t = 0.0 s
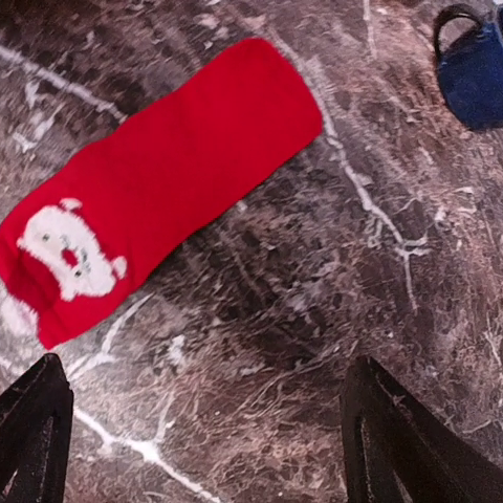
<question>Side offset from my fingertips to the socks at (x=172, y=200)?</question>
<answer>Probably 2.0 cm to the left.</answer>
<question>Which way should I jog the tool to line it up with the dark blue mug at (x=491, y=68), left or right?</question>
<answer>I'd say right.</answer>
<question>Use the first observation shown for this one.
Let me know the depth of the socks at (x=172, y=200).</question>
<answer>I'd estimate 20.1 cm.</answer>
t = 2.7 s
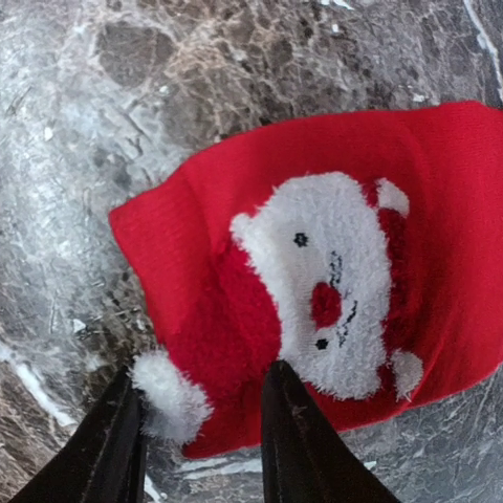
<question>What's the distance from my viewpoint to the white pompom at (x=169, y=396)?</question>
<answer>Depth: 7.8 cm.</answer>
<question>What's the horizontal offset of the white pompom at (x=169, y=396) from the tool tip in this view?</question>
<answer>Roughly 0.9 cm to the left.</answer>
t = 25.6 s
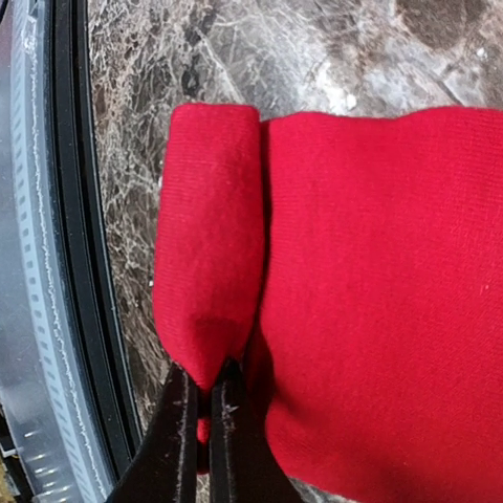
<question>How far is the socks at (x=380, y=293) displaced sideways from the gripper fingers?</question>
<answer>That's 3.0 cm to the right.</answer>
